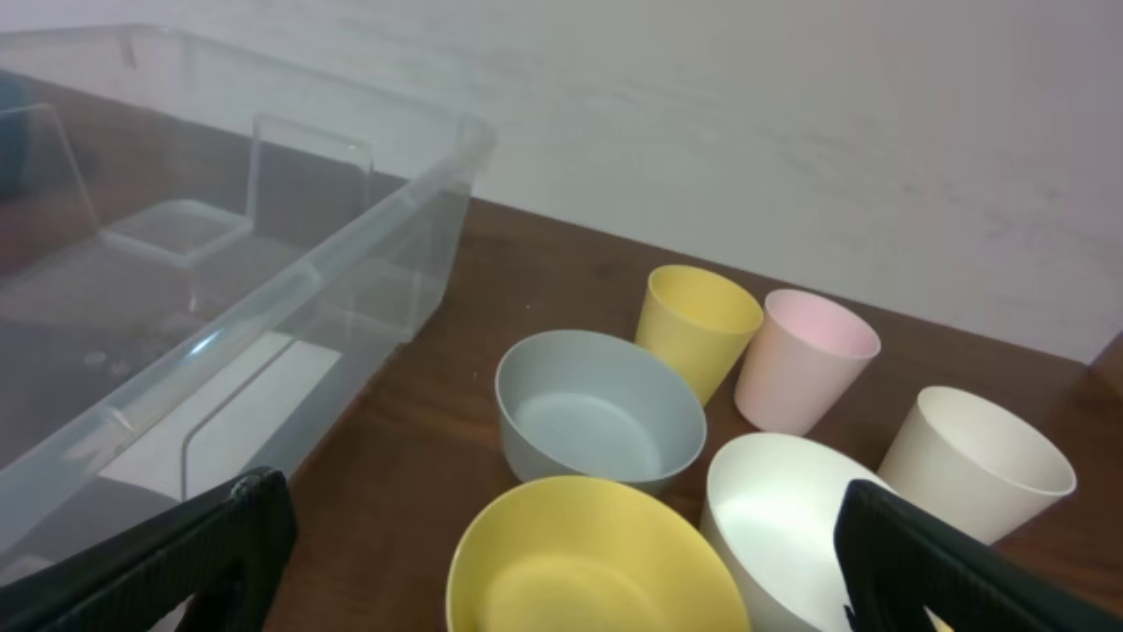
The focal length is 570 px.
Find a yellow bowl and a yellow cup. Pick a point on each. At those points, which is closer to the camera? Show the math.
Yellow bowl: at (579, 559), depth: about 27.1 cm
Yellow cup: at (723, 309), depth: about 39.0 cm
Depths: 27.1 < 39.0
Answer: yellow bowl
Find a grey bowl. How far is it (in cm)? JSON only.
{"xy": [599, 406], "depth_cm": 37.1}
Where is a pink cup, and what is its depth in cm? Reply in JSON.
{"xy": [813, 348], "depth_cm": 34.3}
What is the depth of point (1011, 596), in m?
0.061
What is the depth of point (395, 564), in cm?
25.6
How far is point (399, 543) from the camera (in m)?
0.264
